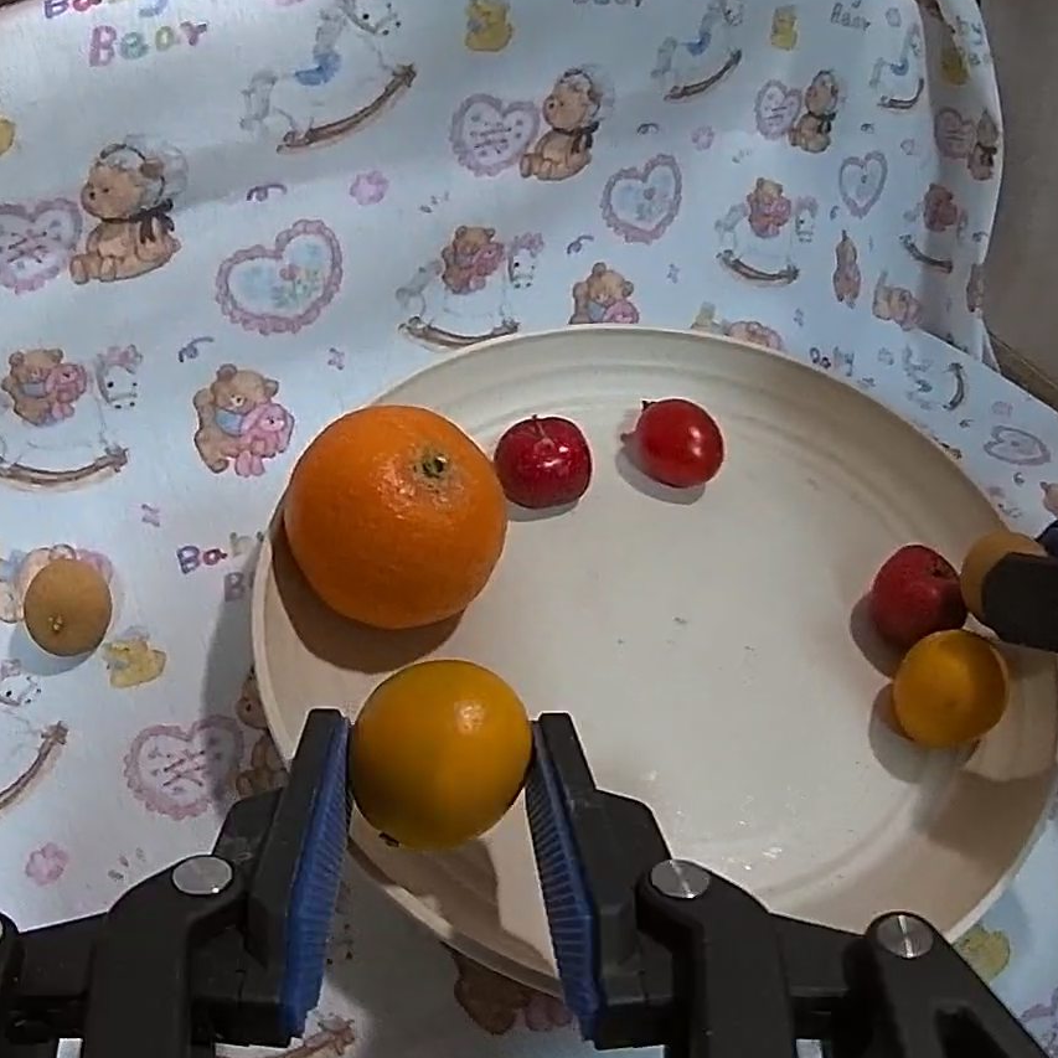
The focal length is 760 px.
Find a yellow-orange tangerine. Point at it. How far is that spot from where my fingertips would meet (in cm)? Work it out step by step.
Where the fingertips would meet: at (428, 734), depth ≈ 13.1 cm
Yellow-orange tangerine: at (442, 764), depth ≈ 10.2 cm
Ahead = object depth - fingertip depth = 10.2 - 13.1 = -2.9 cm
Right of the fingertips ≈ 0.2 cm
Down from the fingertips ≈ -0.3 cm
Distance = sqrt(ahead^2 + right^2 + down^2) = sqrt((-2.9)^2 + 0.2^2 + (-0.3)^2) = 2.9 cm
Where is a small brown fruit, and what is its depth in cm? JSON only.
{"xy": [66, 605], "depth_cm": 17.2}
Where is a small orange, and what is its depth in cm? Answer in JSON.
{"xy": [950, 690], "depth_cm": 13.4}
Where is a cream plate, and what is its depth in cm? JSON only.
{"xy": [684, 702], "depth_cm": 16.2}
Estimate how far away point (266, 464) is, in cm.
22.3
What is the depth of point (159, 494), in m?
0.21
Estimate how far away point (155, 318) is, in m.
0.19
